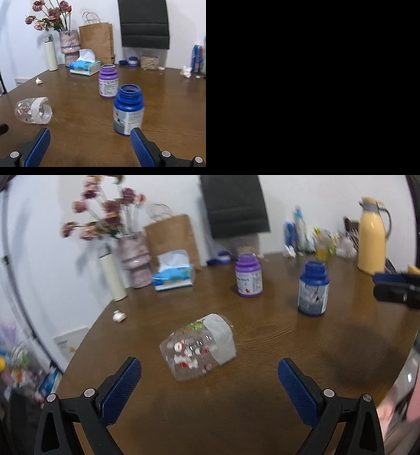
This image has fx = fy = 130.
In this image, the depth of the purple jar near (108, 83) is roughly 37.4 cm.
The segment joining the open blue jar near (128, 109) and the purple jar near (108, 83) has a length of 16.1 cm.
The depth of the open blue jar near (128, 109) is 22.2 cm.
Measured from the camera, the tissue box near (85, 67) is 59.2 cm away.
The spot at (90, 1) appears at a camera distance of 67.6 cm.
